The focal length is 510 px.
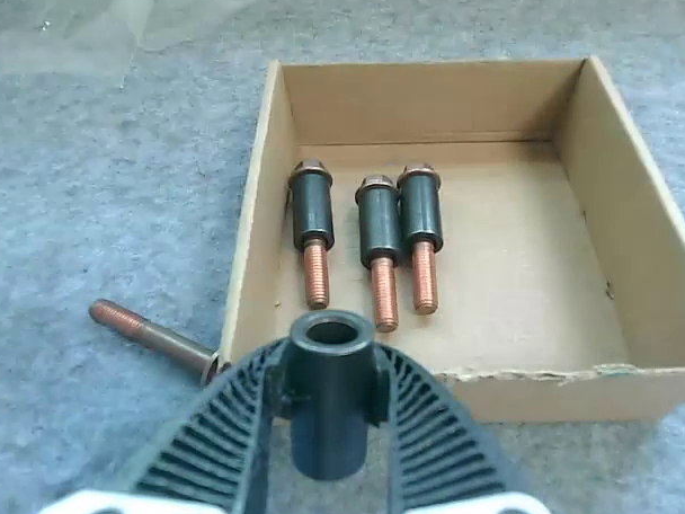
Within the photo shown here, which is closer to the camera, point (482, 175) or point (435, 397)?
point (435, 397)

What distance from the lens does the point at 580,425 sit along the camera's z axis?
0.18 m

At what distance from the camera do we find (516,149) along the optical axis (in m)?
0.27

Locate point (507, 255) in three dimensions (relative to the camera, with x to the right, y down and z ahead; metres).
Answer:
(0.074, -0.001, 0.225)

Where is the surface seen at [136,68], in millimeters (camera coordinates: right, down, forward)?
(-129, -119, 325)

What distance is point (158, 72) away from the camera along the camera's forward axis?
0.32 meters

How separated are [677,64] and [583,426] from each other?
24.7 cm

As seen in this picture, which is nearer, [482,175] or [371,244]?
[371,244]

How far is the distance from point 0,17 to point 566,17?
0.40 meters

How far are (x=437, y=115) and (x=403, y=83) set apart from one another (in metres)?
0.03

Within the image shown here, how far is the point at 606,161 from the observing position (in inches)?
8.40

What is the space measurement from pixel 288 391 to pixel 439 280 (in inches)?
4.61

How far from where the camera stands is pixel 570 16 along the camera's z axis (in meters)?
0.34

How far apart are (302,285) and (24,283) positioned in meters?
0.12

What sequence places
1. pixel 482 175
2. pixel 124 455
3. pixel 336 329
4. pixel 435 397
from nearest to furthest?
pixel 435 397 → pixel 336 329 → pixel 124 455 → pixel 482 175

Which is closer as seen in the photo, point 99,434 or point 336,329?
point 336,329

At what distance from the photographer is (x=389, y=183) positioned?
23.1 centimetres

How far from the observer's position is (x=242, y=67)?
1.057 ft

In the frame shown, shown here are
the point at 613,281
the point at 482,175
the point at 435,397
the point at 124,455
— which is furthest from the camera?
the point at 482,175

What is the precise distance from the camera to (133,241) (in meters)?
0.24

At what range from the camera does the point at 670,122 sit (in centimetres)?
27.4

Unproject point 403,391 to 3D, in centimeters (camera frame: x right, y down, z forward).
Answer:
(1.3, 2.8, 10.6)
